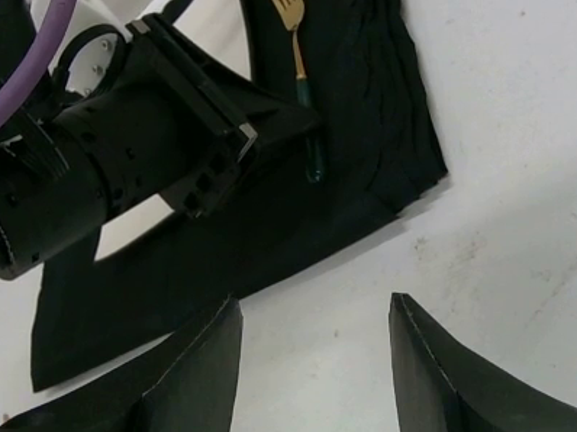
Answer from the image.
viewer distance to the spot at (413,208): 31.4 cm
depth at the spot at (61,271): 58.5 cm
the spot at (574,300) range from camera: 23.7 cm
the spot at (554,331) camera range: 23.9 cm
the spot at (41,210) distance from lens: 23.9 cm
